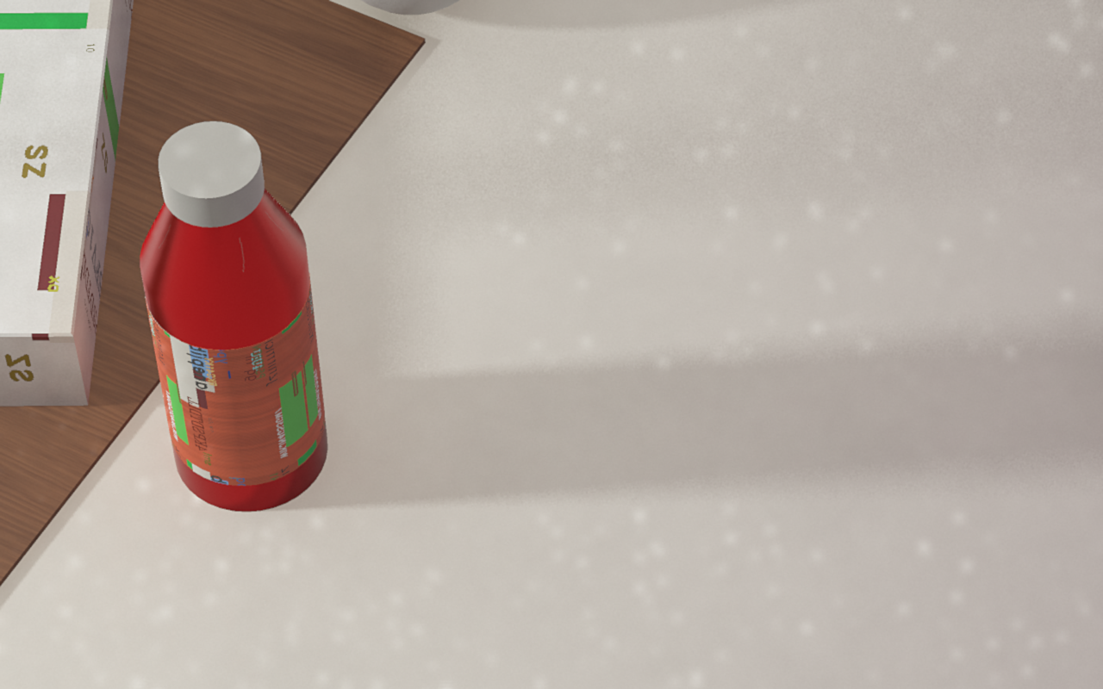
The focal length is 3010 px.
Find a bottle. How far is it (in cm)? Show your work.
Pixel: (233, 325)
Endpoints: (151, 330), (312, 303)
Span in the image = sqrt((312 - 151)^2 + (330 - 303)^2) = 163 px
Physical span ≈ 5.0 cm
Distance = focal length * physical span / span in the image = 3010 * 5.0 / 163 = 92.3 cm
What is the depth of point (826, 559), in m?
0.968
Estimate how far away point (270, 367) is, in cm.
92.6
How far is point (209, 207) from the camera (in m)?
0.876
